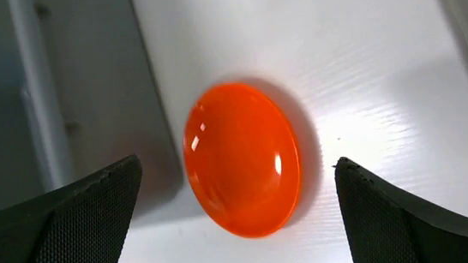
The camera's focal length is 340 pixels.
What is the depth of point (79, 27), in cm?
35.3
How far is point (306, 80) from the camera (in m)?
0.28
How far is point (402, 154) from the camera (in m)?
0.24
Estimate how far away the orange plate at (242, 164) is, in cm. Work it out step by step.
Physical size ≈ 15.0 cm
Edges: (229, 84), (254, 237)
Size in the image = √((254 - 229)² + (237 - 84)²) = 155 px
Distance = focal length · physical size / size in the image = 340 · 15.0 / 155 = 32.9 cm
